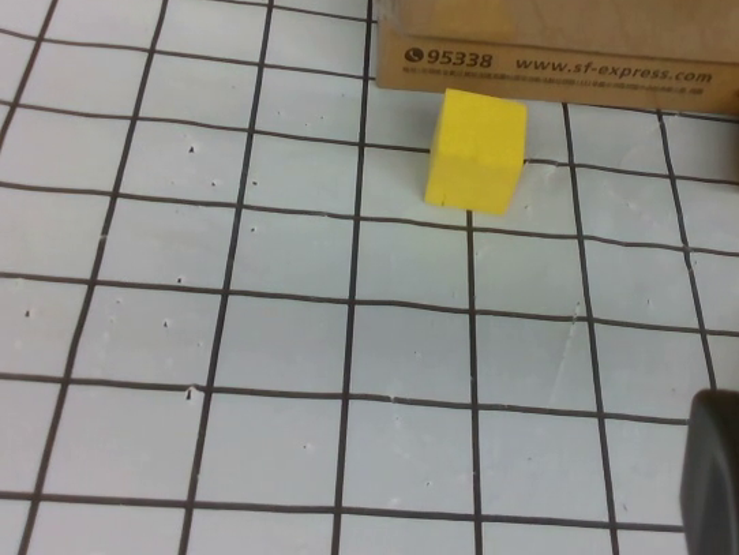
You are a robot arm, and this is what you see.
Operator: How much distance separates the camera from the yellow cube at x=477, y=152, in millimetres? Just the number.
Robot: 335
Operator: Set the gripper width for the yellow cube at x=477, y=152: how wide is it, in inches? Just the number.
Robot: 1.4
